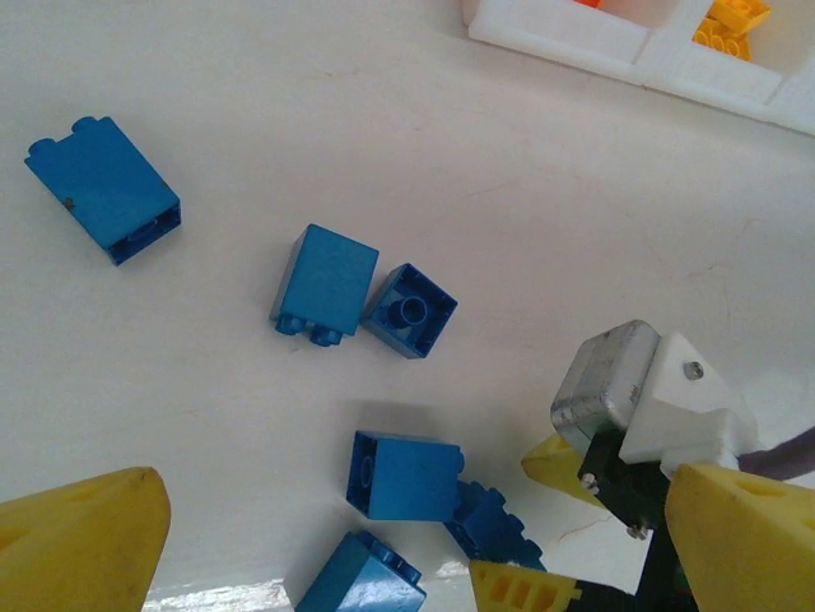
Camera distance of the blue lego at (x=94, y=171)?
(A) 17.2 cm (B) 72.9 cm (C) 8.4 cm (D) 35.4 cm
A
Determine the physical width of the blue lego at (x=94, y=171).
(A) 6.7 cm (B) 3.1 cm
B
